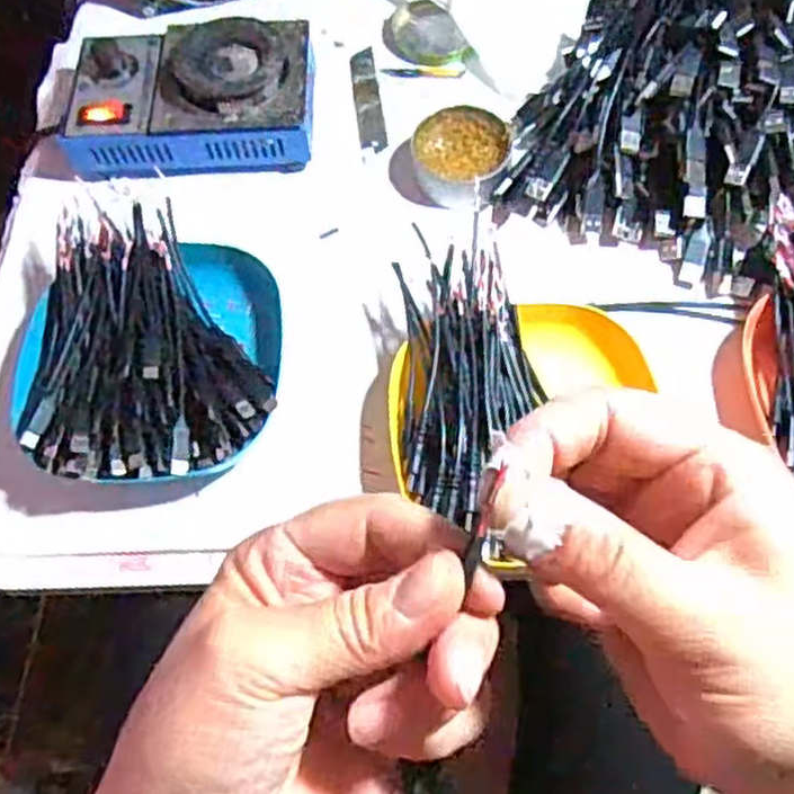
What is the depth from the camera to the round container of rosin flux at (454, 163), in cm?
54.3
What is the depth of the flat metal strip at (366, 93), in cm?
58.3
